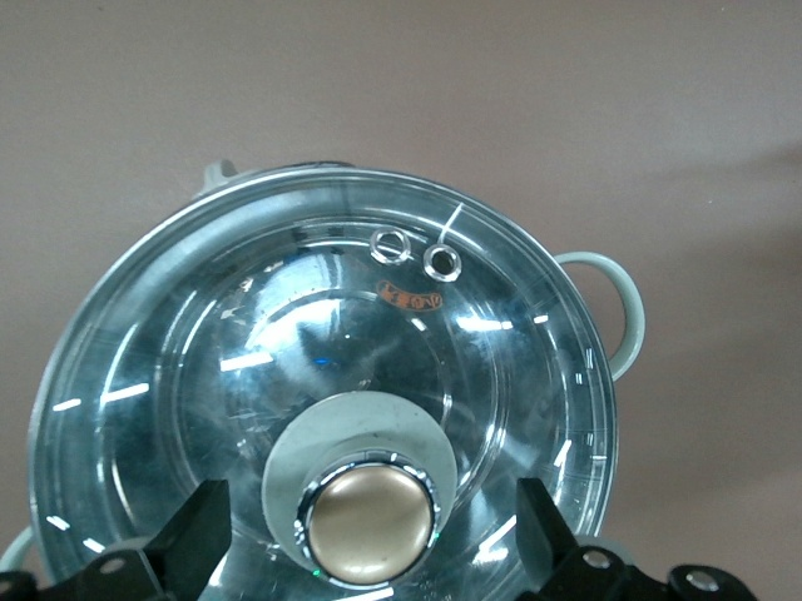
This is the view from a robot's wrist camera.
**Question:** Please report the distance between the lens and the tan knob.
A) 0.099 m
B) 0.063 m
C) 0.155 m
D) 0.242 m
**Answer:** C)

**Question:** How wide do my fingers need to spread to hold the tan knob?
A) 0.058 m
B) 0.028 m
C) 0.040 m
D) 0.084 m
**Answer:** C)

